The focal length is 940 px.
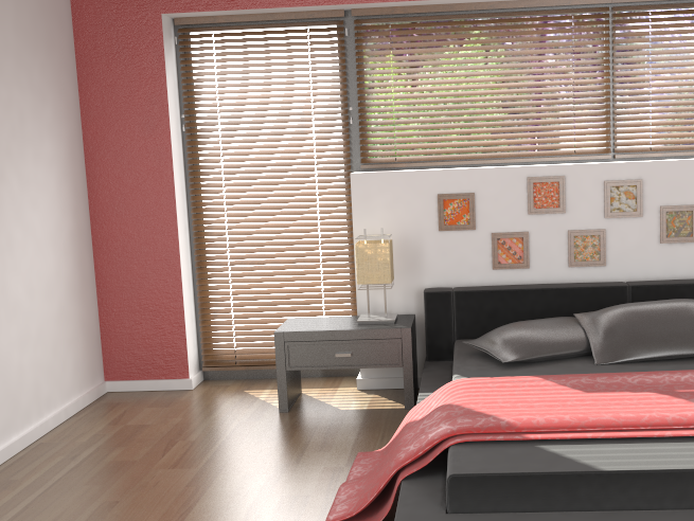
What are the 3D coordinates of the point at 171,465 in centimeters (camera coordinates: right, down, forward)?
(-76, 89, 411)

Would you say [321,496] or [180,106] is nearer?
[321,496]

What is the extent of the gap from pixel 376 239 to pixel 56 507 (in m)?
2.20

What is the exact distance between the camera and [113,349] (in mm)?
5501

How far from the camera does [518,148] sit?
5250 mm

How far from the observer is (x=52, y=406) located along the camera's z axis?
15.9 ft

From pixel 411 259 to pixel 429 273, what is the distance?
0.12 meters

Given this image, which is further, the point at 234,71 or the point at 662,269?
the point at 234,71

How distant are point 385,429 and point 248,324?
55.4 inches

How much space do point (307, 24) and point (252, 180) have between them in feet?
3.08

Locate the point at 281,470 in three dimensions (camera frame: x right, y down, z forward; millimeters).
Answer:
(-274, 883, 3952)

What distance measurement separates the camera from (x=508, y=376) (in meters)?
4.07

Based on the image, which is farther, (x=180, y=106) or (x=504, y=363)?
(x=180, y=106)

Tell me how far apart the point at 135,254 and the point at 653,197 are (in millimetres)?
2885

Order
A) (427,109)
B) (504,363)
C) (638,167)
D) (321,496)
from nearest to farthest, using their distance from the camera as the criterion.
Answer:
(321,496), (504,363), (638,167), (427,109)

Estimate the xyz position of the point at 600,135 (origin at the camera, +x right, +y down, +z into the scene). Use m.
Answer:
(1.43, -0.71, 5.25)

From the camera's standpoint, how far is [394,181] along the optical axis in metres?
5.08

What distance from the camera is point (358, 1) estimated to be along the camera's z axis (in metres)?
5.09

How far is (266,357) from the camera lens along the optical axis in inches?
219

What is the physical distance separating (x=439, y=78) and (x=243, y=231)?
1427 mm

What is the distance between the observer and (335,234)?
17.9 ft

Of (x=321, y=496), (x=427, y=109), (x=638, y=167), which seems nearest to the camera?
(x=321, y=496)

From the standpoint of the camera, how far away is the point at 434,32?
206 inches
